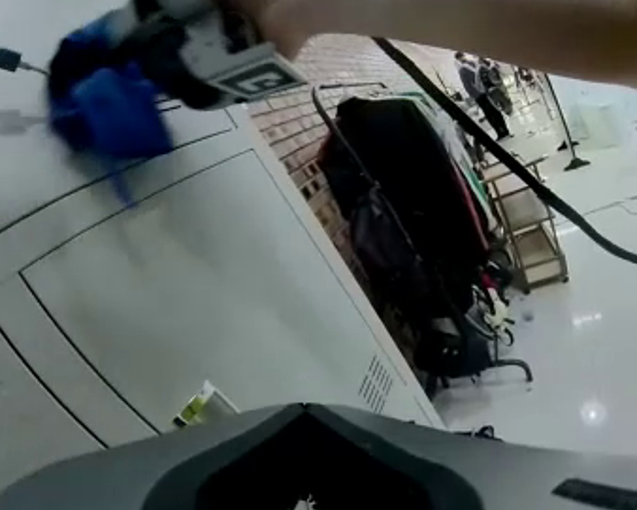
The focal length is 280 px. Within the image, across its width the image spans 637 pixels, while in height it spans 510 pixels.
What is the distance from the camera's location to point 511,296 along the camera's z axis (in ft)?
4.917

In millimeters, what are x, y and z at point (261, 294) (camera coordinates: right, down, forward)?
(-57, 39, 276)

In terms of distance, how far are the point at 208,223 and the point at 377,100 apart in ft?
3.312

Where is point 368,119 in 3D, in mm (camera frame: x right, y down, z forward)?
(197, -533, 1046)

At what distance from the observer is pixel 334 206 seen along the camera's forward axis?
3.962 ft

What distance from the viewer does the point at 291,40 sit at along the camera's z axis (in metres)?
0.153

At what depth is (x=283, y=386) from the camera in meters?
0.266

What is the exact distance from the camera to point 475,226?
105.4 centimetres

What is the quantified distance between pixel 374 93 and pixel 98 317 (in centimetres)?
137.7

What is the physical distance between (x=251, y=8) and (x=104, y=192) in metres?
0.170

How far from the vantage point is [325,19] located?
0.467 ft

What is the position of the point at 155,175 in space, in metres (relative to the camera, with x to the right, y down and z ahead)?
(-0.142, -0.070, 0.223)

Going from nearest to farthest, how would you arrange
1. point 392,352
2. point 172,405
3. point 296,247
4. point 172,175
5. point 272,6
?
point 272,6 → point 172,405 → point 172,175 → point 296,247 → point 392,352

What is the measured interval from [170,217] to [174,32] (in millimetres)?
144

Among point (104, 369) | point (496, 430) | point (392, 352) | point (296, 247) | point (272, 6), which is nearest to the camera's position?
point (272, 6)

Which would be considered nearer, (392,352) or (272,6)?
(272,6)

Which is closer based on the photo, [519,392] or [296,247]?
[296,247]

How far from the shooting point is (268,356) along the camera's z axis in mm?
262

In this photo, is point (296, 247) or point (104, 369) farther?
point (296, 247)

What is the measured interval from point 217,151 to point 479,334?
1.154 meters

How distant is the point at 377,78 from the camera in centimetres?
212.5

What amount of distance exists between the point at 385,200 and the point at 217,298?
2.409 ft

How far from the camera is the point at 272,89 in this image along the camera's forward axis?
0.194 metres
